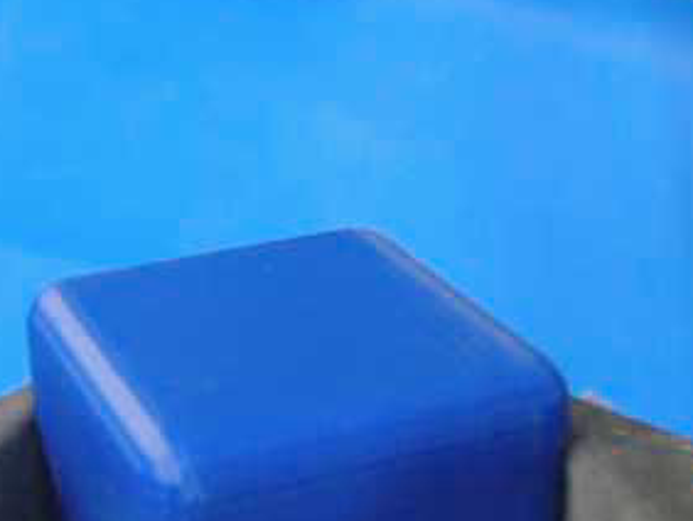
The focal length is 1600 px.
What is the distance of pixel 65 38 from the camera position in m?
0.603

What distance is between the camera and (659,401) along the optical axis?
584 mm

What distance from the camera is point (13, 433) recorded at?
0.452 feet

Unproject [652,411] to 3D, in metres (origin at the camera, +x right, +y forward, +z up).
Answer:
(0.110, 0.579, -0.055)

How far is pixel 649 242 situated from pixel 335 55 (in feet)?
0.470

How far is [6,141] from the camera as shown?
1.860 ft

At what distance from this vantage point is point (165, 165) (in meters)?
0.582

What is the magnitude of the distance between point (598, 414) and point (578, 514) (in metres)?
0.016

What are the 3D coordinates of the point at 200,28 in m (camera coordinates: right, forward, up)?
(-0.057, 0.626, 0.090)

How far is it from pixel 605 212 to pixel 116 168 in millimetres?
193

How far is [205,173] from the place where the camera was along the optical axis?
0.586 m

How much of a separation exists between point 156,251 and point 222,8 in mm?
124

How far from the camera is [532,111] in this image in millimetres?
650

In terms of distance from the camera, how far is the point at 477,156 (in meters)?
0.628

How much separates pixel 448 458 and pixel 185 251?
430 millimetres

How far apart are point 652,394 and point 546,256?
66 mm

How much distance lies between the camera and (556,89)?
2.170 ft

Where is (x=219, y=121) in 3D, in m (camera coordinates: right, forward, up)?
(-0.048, 0.602, 0.052)
